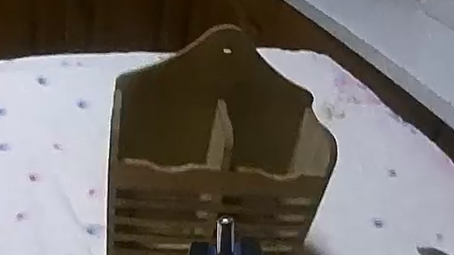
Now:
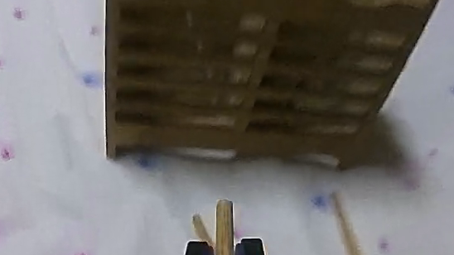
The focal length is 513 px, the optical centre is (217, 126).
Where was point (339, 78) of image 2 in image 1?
[269, 228]
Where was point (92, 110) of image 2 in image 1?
[94, 253]
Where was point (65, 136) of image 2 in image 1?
out of view
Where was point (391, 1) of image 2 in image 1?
[300, 174]
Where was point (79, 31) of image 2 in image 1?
[80, 193]
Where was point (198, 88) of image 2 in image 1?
[170, 239]
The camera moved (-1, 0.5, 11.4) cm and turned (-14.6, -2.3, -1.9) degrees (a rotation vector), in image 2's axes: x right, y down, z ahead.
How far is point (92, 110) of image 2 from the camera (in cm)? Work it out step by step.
Same point in image 1: (94, 253)
Lens distortion: too large to triangulate
Estimated depth ~ 28.7 cm
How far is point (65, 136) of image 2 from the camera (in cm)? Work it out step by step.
Same point in image 1: out of view, so can't triangulate
Estimated depth ~ 27.0 cm
